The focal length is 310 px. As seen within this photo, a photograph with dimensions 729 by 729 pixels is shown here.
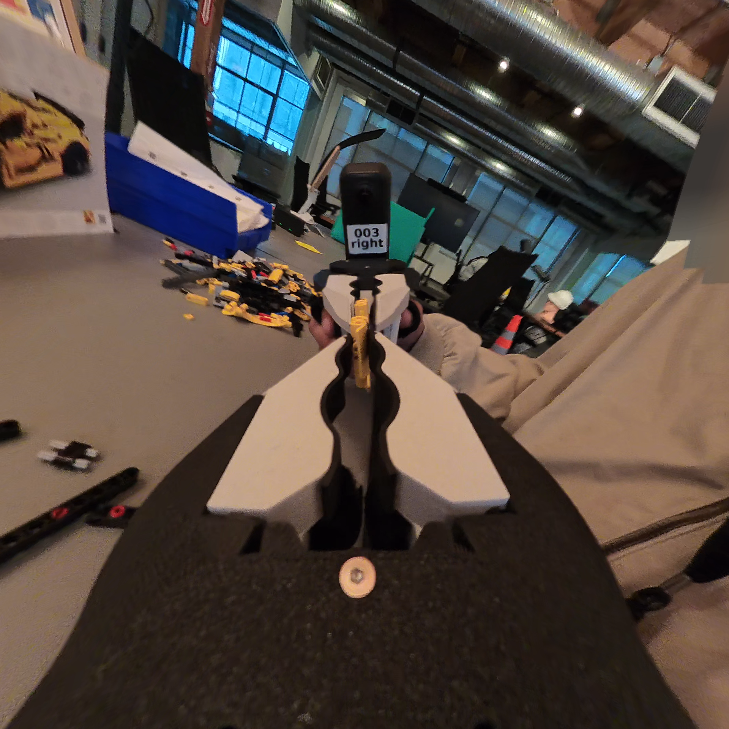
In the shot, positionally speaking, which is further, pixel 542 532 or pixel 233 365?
pixel 233 365

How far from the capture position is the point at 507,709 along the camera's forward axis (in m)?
0.038

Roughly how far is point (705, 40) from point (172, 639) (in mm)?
4986

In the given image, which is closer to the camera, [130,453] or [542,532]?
[542,532]

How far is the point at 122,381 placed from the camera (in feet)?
0.771

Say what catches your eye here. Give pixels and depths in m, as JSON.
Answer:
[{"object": "grey table", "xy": [118, 355], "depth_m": 0.255}, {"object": "yellow car", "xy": [39, 158], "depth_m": 0.335}, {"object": "blue bin", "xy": [173, 201], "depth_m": 0.507}, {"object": "long black beam", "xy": [67, 508], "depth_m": 0.146}]

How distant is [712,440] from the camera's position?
0.644 feet

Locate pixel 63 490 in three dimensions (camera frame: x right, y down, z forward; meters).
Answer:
(-0.157, 0.066, 0.160)

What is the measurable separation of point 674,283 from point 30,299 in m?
0.561

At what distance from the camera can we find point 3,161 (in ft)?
0.998

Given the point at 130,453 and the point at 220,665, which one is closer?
the point at 220,665

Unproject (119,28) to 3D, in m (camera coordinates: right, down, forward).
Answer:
(-0.453, -0.621, 0.565)

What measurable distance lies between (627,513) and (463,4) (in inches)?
159.31

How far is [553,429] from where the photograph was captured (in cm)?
27.5

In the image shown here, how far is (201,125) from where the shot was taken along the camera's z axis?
1403mm

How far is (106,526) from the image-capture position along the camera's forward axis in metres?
0.153

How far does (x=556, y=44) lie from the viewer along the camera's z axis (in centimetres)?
263.6

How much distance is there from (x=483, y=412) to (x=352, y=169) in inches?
9.92
